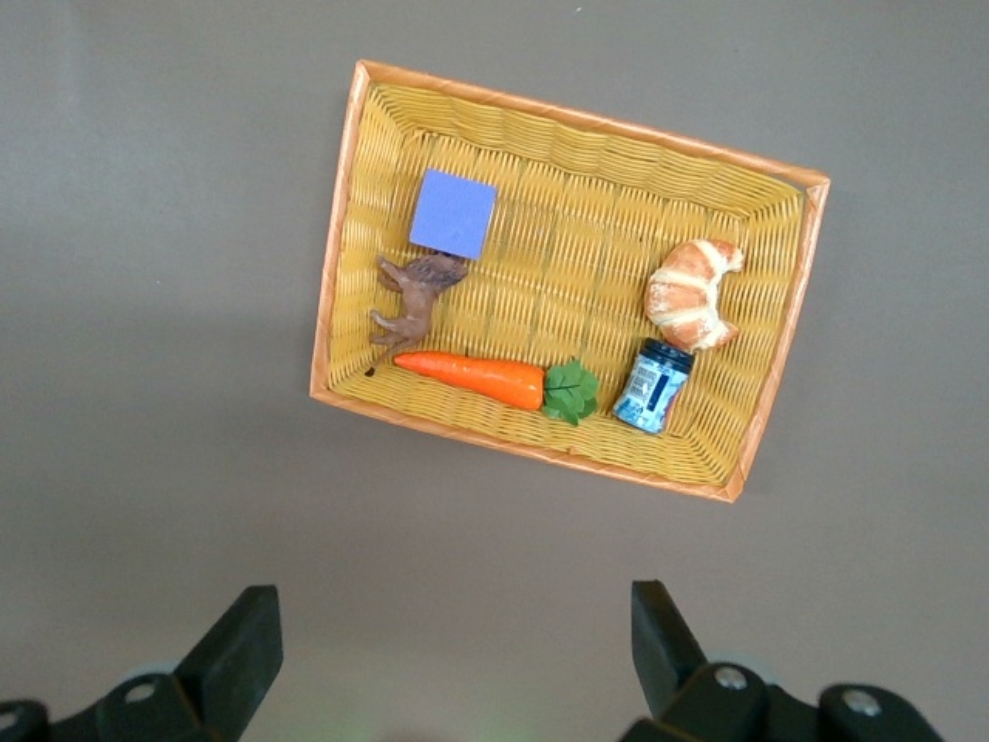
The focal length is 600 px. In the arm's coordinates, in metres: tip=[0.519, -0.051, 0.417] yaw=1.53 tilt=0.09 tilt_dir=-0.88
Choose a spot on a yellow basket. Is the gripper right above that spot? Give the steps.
Yellow basket: at (348, 232)
Spot straight below the gripper: (509, 364)
Offset right in the picture ~ -0.133 m
Offset up in the picture ~ 0.118 m
Picture right, in the arm's axes = (cos(yaw), sin(yaw)) = (cos(1.53), sin(1.53)) = (0.041, 0.999)
Picture up, in the arm's axes = (-sin(yaw), cos(yaw)) = (-0.999, 0.041)
Move = offset right * picture right + offset up * picture up = -0.133 * (0.041, 0.999) + 0.118 * (-0.999, 0.041) = (-0.123, -0.128) m
Target = tip + move = (0.519, -0.051) + (-0.123, -0.128) = (0.396, -0.179) m
Length of the move = sqrt((-0.123)**2 + (-0.128)**2) = 0.178 m
Lined up (within 0.02 m)? 0.178 >= 0.02, so no
